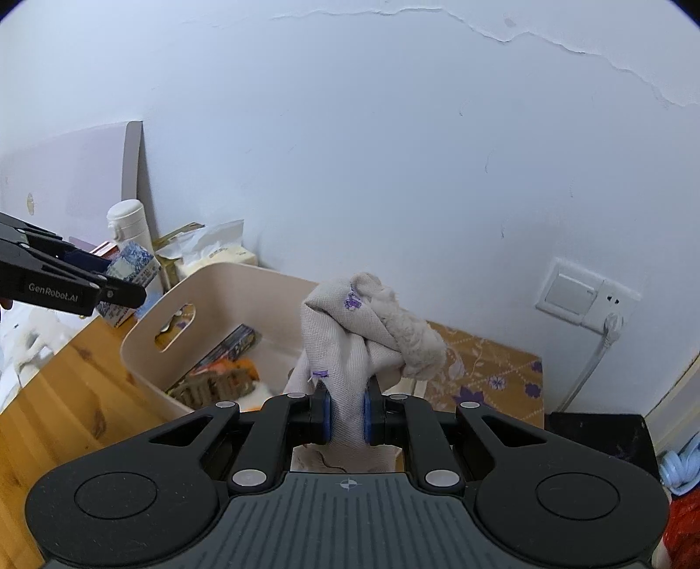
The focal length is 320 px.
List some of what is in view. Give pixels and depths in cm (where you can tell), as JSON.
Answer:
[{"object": "cable", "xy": [586, 375]}, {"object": "pale pink cloth", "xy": [363, 328], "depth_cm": 13.0}]

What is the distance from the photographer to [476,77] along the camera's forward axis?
29.8 cm

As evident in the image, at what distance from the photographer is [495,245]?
403 mm

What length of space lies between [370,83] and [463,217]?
21.6cm

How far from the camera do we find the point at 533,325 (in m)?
0.443

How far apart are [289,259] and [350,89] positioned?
0.294 metres

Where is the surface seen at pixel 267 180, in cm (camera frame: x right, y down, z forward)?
(-12.2, -20.9, 48.4)

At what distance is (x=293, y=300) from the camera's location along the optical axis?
0.395 meters

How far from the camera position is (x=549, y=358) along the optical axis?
0.458 m

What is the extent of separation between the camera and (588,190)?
30.8 centimetres

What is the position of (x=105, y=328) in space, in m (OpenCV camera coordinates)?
(-0.399, 0.027, 0.448)

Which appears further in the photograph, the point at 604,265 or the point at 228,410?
the point at 604,265

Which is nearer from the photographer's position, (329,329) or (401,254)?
(329,329)

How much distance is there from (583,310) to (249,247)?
555 mm

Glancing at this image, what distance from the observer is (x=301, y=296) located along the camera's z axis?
388mm

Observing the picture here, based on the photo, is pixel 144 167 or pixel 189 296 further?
pixel 144 167

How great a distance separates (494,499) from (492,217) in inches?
15.94

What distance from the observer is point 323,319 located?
127 millimetres
